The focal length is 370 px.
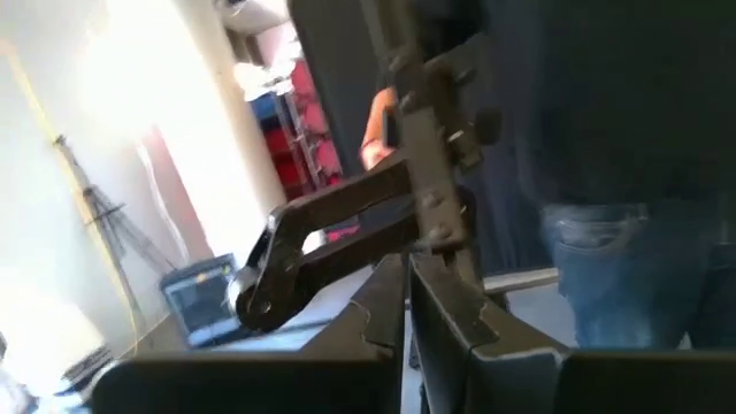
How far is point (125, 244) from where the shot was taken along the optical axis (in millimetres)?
2860

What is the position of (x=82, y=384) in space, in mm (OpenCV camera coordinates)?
(-1732, 1097, 2248)

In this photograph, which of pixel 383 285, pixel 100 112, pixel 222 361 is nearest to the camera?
pixel 222 361

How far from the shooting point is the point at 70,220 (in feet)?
8.402

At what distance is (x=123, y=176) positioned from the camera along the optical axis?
2.875m

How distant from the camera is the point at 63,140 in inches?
101.73

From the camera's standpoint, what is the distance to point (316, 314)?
90.42 inches

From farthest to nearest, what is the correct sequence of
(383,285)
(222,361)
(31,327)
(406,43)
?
(31,327) > (406,43) > (383,285) > (222,361)

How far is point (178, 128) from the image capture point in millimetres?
2858

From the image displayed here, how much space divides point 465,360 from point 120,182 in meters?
3.394

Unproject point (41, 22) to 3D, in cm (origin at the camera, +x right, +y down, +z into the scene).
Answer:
(-222.8, -125.3, 253.9)

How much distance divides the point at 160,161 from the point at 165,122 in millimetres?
345

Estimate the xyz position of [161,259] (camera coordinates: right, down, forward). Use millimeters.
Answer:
(-1680, 447, 3038)

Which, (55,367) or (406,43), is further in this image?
(55,367)

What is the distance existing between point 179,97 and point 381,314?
10.438 ft

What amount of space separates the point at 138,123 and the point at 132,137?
0.128m

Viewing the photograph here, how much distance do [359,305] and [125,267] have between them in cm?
335.8

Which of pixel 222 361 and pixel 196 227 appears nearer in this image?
pixel 222 361

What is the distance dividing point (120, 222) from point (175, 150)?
0.690 meters

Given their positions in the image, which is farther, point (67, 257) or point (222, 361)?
point (67, 257)

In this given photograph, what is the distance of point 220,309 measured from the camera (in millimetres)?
2481

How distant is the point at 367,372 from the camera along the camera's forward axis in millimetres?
33

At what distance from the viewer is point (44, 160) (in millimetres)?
2480
